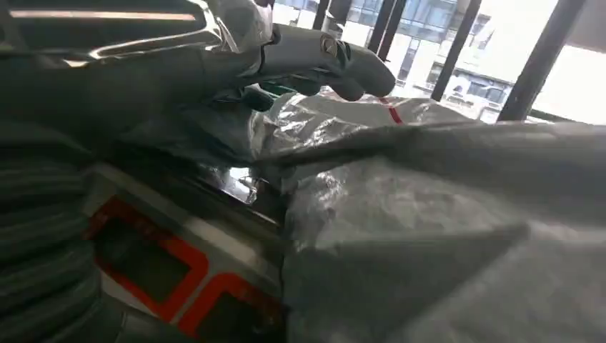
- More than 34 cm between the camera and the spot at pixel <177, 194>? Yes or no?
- no
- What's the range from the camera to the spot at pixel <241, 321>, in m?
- It's roughly 0.100 m from the lens.
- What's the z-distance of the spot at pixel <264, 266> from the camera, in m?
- Approximately 0.113 m.
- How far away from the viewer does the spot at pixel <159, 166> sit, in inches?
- 6.1 in.
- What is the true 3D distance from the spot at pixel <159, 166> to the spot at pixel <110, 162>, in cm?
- Looks like 2.9 cm.
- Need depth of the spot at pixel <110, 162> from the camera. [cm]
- Roughly 16.0 cm from the viewpoint.
